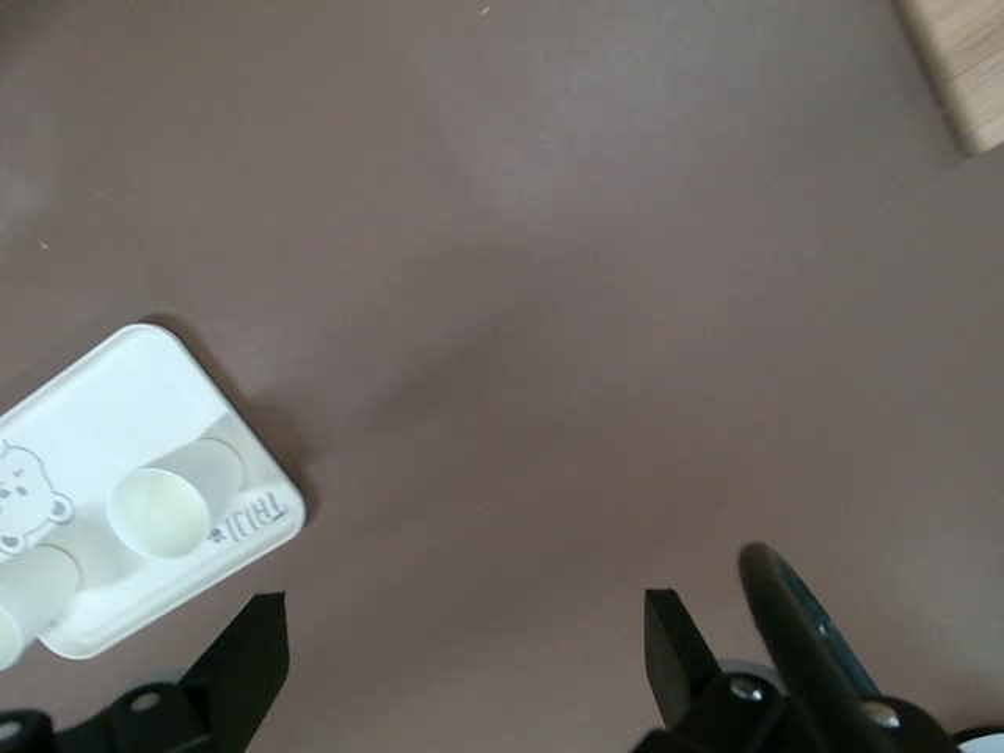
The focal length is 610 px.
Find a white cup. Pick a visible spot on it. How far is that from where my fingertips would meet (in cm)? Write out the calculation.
Where the fingertips would meet: pixel (465, 600), depth ~ 16.4 cm
White cup: pixel (165, 505), depth ~ 45.5 cm
Ahead = object depth - fingertip depth = 45.5 - 16.4 = 29.1 cm
Right of the fingertips ~ -24.6 cm
Down from the fingertips ~ 3.6 cm
Distance = sqrt(ahead**2 + right**2 + down**2) = sqrt(29.1**2 + (-24.6)**2 + 3.6**2) = 38.3 cm
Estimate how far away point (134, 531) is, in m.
0.446
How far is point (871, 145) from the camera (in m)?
0.425
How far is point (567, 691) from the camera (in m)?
0.569
